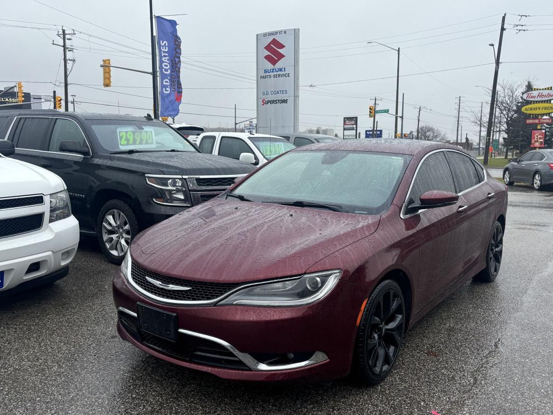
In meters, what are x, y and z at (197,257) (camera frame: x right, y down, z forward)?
(-0.45, 0.29, 2.79)

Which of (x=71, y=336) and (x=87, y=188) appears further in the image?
(x=87, y=188)

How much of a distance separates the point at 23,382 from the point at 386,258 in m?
2.38

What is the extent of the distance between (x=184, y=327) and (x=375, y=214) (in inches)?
56.9

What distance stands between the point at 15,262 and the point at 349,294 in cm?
268

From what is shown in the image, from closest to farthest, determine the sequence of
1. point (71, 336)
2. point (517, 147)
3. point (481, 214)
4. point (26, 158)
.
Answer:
point (71, 336), point (481, 214), point (26, 158), point (517, 147)

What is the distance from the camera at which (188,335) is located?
261cm

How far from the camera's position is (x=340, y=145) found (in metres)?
4.32

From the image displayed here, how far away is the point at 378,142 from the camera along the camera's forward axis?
4323mm

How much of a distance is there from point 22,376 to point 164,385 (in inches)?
37.1

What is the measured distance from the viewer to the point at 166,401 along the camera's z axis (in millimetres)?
2852

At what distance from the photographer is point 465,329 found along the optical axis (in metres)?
4.05

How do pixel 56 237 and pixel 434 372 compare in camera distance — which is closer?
pixel 434 372

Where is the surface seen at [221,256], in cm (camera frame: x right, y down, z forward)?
(-31, 28, 277)

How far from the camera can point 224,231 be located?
312 cm

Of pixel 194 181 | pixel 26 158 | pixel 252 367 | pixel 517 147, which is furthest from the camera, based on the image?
pixel 517 147

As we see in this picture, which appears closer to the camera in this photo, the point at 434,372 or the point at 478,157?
the point at 434,372

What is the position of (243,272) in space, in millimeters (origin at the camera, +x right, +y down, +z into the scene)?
(-174, 347, 2602)

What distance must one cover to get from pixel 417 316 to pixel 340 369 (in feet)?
3.41

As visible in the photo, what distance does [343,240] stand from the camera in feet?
9.40

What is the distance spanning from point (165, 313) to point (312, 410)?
1.00 meters

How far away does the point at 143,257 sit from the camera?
3000mm

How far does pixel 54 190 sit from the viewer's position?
4379 millimetres
